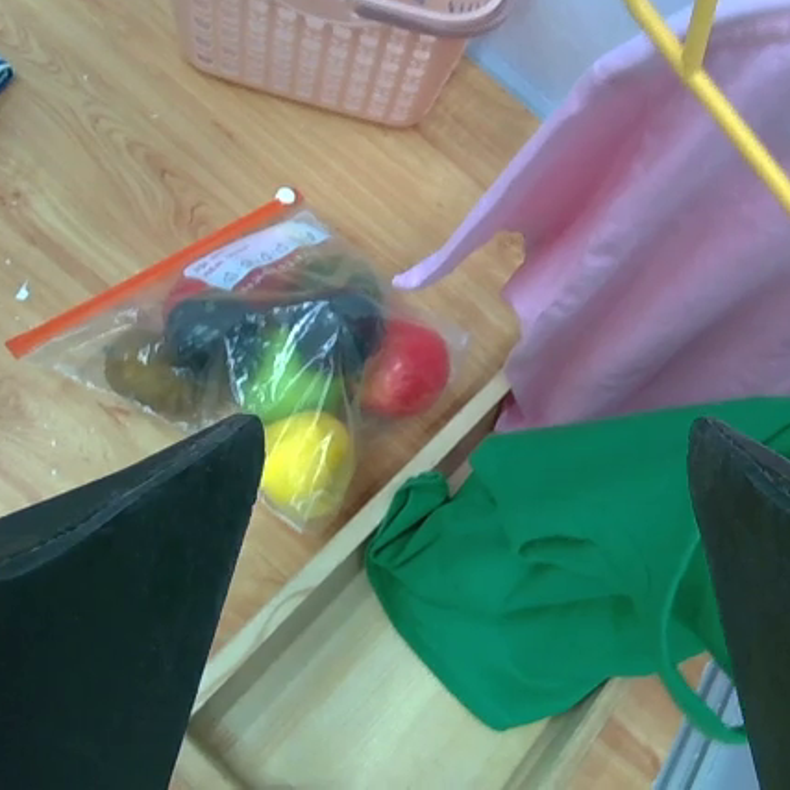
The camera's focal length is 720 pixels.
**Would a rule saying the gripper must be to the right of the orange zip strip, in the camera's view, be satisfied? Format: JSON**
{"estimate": "yes"}

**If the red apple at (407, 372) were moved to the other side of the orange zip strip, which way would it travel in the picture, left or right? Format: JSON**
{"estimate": "left"}

